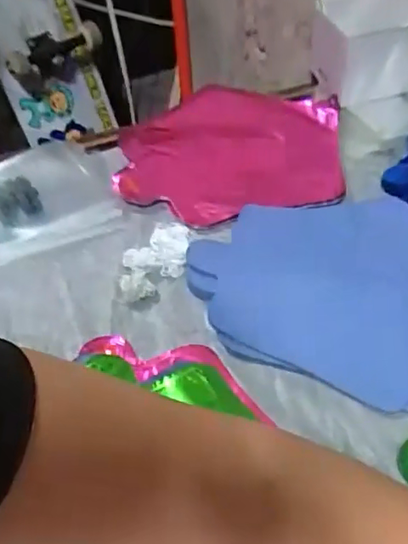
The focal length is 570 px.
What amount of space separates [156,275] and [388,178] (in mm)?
256

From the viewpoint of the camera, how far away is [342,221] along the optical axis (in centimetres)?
51.0

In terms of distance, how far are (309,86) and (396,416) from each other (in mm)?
426

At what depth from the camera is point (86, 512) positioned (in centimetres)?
20.2

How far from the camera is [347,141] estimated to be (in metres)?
0.626

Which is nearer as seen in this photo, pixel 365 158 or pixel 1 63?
pixel 365 158

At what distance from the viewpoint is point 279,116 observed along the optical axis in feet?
2.102

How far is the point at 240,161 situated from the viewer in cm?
59.0

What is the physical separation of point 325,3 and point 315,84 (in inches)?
3.40

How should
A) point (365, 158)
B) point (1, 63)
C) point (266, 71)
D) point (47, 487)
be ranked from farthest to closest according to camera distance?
1. point (1, 63)
2. point (266, 71)
3. point (365, 158)
4. point (47, 487)

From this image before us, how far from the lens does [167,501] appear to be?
205 millimetres

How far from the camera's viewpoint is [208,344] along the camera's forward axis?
0.437 meters

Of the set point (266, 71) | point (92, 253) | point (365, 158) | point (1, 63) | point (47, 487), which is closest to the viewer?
point (47, 487)

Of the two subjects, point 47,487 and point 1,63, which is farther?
point 1,63

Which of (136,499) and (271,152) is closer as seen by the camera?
(136,499)

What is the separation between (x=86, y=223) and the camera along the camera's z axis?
20.97 inches

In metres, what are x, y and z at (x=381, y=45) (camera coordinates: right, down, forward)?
(0.184, -0.232, 0.595)

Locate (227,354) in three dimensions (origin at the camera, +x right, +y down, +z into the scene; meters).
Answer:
(0.019, 0.064, 0.431)

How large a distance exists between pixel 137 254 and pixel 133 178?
109 mm

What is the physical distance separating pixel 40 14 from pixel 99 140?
53.3 centimetres

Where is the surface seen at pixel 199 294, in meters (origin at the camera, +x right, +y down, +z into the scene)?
(-0.003, 0.020, 0.475)

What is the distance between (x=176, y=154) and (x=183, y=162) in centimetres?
1.5

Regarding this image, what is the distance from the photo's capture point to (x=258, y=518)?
207 millimetres
